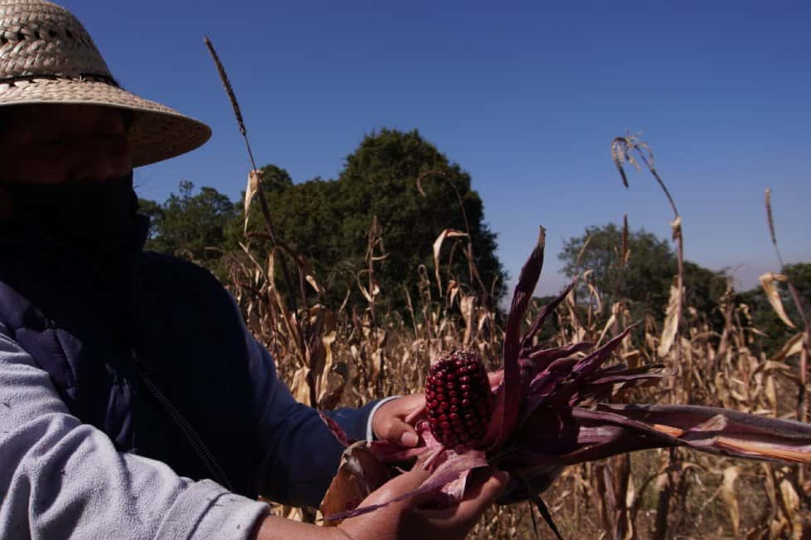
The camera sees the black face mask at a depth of 76.3 cm.
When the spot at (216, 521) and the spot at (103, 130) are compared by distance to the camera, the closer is the spot at (216, 521).
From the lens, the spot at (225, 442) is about 77.7 cm away.
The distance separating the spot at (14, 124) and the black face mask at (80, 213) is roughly 11.2 cm.
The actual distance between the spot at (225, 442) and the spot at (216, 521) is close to 25.2 cm.
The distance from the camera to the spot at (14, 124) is 74.2 cm.
